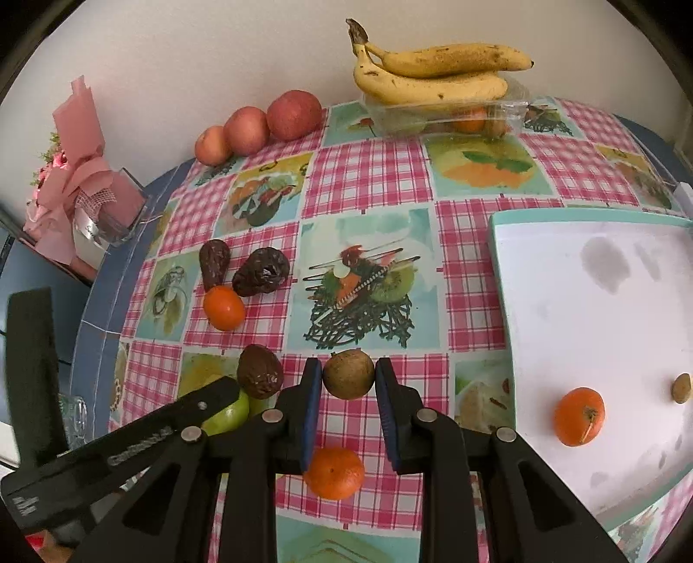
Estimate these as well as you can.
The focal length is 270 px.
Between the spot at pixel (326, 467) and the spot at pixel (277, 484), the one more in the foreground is the spot at pixel (326, 467).
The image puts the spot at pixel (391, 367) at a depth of four inches.
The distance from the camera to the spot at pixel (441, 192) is eight inches.
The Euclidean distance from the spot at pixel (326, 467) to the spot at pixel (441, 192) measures nine inches.
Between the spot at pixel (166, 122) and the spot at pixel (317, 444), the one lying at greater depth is the spot at pixel (166, 122).
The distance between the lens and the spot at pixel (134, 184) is fifteen inches.
